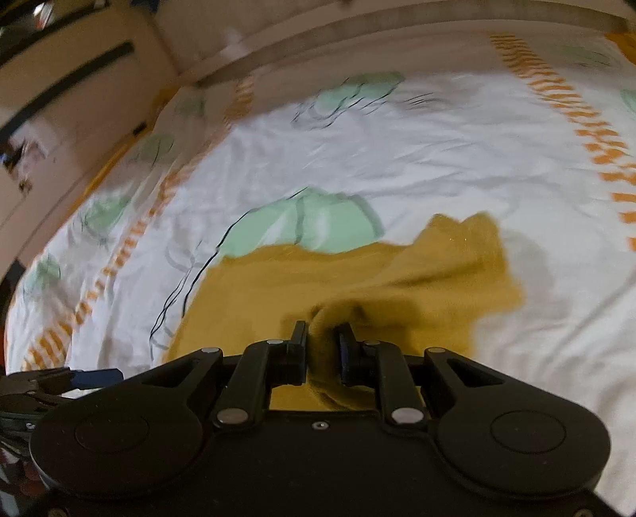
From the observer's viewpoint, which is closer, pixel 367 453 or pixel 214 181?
pixel 367 453

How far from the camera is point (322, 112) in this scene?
0.552m

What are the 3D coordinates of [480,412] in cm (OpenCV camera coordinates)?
(3.5, 3.3, 5.2)

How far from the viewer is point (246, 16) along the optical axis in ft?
2.455

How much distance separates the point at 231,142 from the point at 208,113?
31.0 cm

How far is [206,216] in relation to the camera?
43.7cm

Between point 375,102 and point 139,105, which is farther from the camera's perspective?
point 139,105

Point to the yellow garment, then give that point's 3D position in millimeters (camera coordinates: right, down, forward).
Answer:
(301,278), at (-18, 17, 268)

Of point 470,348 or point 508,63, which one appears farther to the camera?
point 508,63

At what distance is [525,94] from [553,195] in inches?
9.91

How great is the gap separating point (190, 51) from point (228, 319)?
3.851ft

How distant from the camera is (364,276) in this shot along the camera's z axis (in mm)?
236

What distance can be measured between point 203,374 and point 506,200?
0.263m

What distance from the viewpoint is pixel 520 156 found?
254mm

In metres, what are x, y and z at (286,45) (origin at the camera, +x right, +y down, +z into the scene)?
(-0.117, -0.720, 0.807)

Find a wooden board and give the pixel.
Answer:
[80, 80]

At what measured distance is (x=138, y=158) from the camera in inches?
26.66

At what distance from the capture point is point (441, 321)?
15.9 centimetres

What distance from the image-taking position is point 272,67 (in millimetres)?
832
